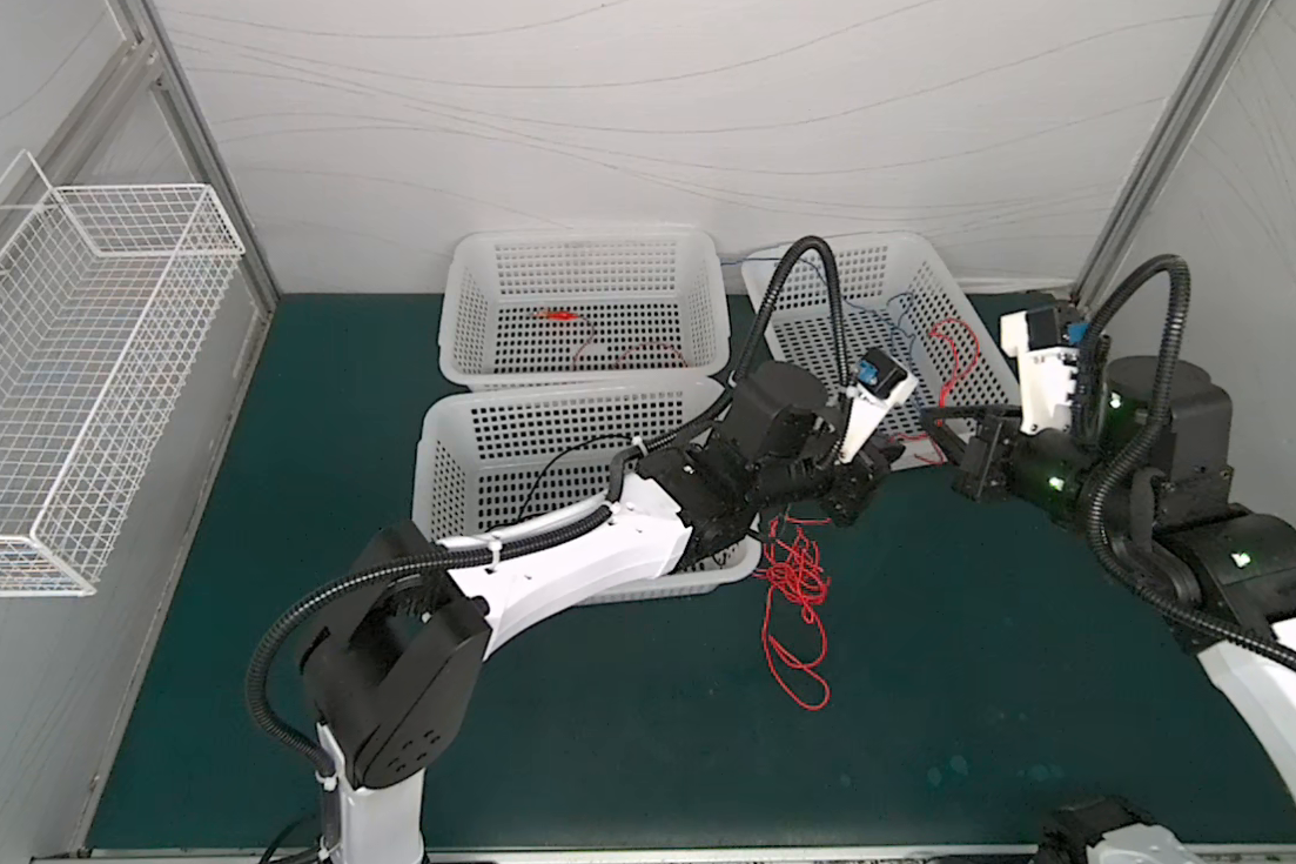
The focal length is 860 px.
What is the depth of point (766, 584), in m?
0.920
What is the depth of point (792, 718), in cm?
87.6
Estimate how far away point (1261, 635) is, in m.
0.461
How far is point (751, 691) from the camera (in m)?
0.880
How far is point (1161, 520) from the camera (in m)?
0.519
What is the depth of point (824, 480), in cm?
71.3
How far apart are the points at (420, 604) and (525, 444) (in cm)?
52.3
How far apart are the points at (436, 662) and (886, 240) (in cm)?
90.4
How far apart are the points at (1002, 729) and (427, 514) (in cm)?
63.1
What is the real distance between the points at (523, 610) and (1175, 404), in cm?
39.8
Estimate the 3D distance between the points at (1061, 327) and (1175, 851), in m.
0.386
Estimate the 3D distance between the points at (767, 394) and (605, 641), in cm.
41.5
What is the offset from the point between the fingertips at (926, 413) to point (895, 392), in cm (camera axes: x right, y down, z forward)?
-3.0, -1.8, -1.4
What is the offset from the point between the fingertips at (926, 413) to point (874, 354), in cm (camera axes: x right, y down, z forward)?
-4.9, -4.8, -2.1
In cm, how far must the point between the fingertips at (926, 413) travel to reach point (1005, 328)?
10.6
